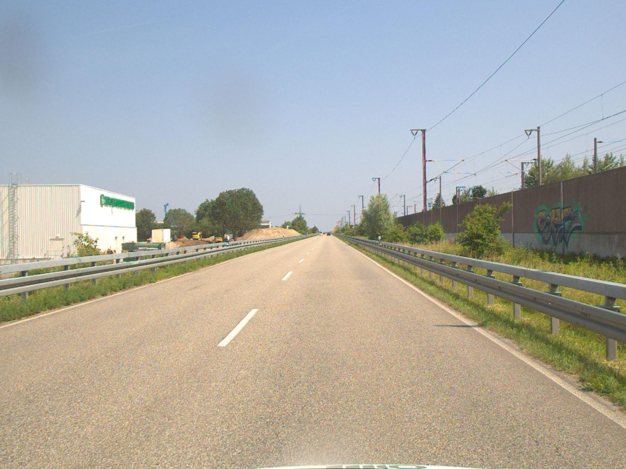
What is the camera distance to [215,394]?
609cm

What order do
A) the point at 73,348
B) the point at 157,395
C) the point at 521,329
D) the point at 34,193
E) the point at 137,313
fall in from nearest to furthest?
the point at 157,395
the point at 73,348
the point at 521,329
the point at 137,313
the point at 34,193

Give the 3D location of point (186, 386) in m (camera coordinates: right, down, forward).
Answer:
(-1.25, 1.44, 6.34)

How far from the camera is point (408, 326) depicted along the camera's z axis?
10.5 metres

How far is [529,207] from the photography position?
31927 mm

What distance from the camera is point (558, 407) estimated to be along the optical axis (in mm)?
5534

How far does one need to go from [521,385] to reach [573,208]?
21886 millimetres

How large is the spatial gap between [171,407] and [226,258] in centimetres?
2940

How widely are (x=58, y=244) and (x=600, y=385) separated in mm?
68792

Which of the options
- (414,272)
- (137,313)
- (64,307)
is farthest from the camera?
(414,272)

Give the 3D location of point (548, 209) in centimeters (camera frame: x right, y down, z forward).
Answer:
(1105, -112, 2915)

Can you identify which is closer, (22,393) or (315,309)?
(22,393)

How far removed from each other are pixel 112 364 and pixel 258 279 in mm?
13440

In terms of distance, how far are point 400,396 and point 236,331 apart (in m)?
4.39

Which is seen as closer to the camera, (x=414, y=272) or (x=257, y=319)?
(x=257, y=319)

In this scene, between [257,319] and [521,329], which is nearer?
[521,329]

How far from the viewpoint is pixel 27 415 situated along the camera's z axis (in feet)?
17.7

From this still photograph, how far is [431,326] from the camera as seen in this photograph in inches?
413

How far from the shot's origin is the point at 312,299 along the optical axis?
14505 millimetres

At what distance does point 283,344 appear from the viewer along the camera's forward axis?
8789mm

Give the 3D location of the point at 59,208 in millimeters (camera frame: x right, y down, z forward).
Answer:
(-26803, -2641, 68127)

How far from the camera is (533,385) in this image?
6445 mm

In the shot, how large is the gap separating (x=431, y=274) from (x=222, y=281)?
714cm
